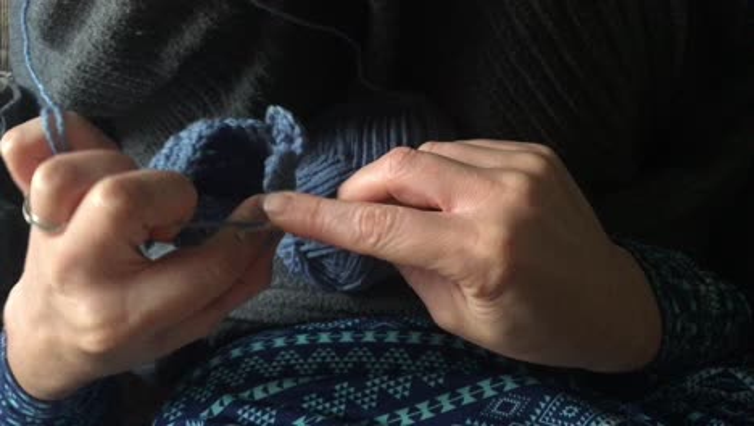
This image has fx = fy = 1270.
I want to know how far the crochet hook is from the camera. No need to be exact. Tell me briefly.
From the lens, the crochet hook is about 54 cm away.
